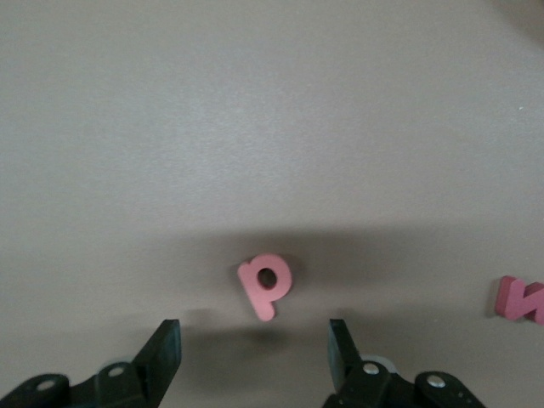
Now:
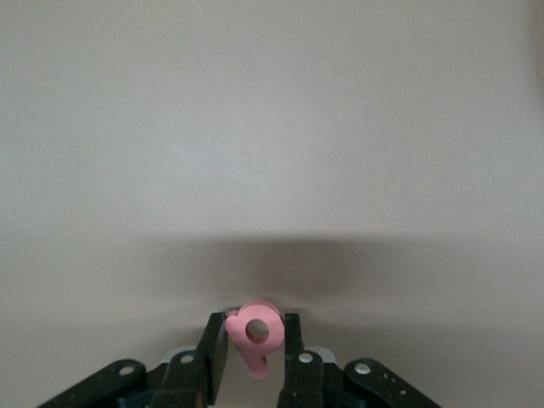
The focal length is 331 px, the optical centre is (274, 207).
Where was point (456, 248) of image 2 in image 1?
[387, 120]
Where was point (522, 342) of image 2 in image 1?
[462, 210]
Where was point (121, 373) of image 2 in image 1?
on the gripper
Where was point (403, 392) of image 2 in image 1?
on the gripper
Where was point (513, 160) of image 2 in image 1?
[440, 24]
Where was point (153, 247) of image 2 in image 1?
[79, 145]
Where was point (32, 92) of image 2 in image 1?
out of view
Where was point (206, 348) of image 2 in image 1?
on the gripper
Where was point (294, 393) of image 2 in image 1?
on the gripper
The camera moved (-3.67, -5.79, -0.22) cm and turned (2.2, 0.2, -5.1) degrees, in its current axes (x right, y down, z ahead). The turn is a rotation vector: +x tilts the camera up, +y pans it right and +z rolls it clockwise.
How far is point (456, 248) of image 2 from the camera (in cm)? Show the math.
Same point in image 1: (387, 120)
Lens distortion: small
Corrected for the turn = (387, 120) rotated by (-2.2, -0.2, 5.1) degrees = (391, 144)
Parallax in y = 144 − 248 = -104 px
Pixels from centre = 144 − 207 = -63 px
Depth = (focal length × move down − pixels from centre × move ahead) ÷ parallax = (331 × (-5.79) − (-63) × (-0.22)) ÷ (-104) = (-1916.49 − 13.86) ÷ (-104) = -1930.35 ÷ (-104) = 18.6 cm
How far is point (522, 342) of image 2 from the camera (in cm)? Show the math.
Same point in image 1: (462, 210)
Lens distortion: small
Corrected for the turn = (462, 210) rotated by (-2.2, -0.2, 5.1) degrees = (459, 239)
Parallax in y = 239 − 342 = -103 px
Pixels from centre = 239 − 207 = 32 px
Depth = (focal length × move down − pixels from centre × move ahead) ÷ parallax = (331 × (-5.79) − 32 × (-0.22)) ÷ (-103) = (-1916.49 − (-7.04)) ÷ (-103) = -1909.45 ÷ (-103) = 18.5 cm
